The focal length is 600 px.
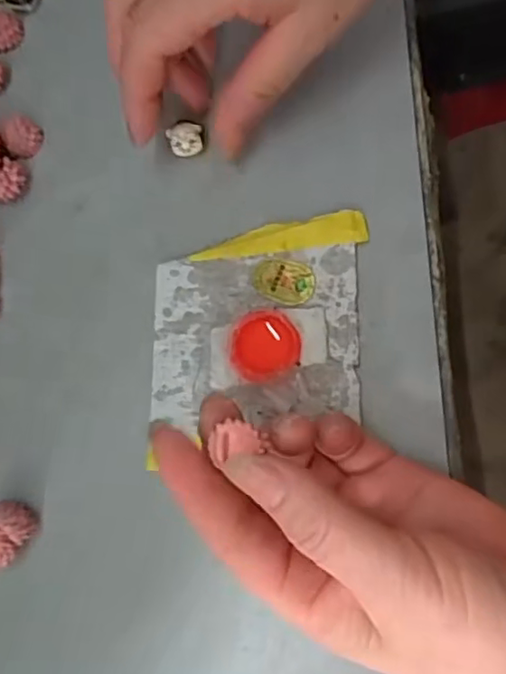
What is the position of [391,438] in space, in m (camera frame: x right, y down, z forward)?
(0.059, 0.043, 0.240)

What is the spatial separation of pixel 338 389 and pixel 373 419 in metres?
0.019

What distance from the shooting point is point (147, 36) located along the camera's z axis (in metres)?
0.237

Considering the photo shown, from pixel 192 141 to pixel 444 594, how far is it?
217mm

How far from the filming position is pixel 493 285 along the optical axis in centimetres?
34.8

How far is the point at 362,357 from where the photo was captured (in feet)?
0.829

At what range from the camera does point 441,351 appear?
0.255 m

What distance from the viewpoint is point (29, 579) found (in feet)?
0.841

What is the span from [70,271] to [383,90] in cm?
17.1

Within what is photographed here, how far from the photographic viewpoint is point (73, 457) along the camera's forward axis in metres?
0.271

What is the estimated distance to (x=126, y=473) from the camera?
27.1 centimetres

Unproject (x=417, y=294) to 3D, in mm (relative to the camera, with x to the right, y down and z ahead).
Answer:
(75, -17, 261)

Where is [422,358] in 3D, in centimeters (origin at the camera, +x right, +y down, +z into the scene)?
(7.4, 1.0, 25.1)

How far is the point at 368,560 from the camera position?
0.170 m

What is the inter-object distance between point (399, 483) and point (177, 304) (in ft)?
0.408

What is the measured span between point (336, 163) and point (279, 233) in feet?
0.146

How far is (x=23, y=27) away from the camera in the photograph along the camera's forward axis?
32.5 centimetres
